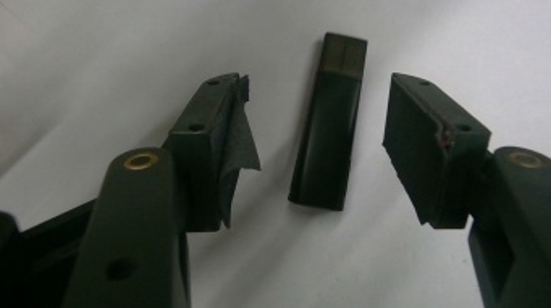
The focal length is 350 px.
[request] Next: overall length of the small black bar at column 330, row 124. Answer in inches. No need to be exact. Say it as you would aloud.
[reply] two inches
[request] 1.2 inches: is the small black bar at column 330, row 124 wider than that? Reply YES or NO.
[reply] NO
